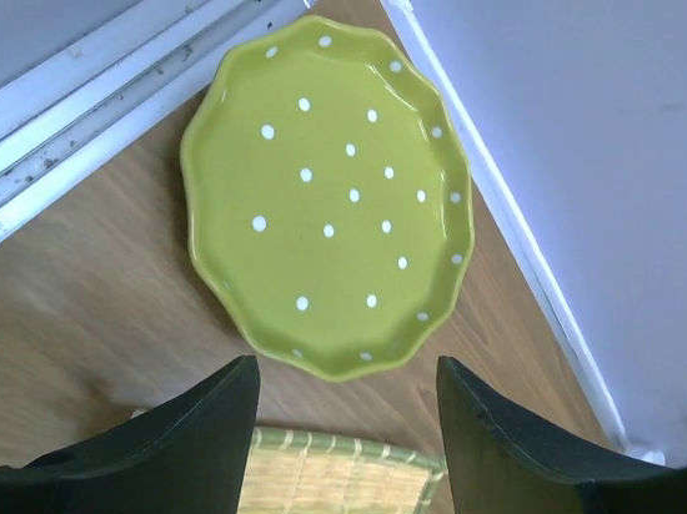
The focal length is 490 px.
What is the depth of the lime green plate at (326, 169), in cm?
26.4
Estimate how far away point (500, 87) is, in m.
0.346
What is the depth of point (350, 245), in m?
0.293
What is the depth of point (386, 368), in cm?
29.4
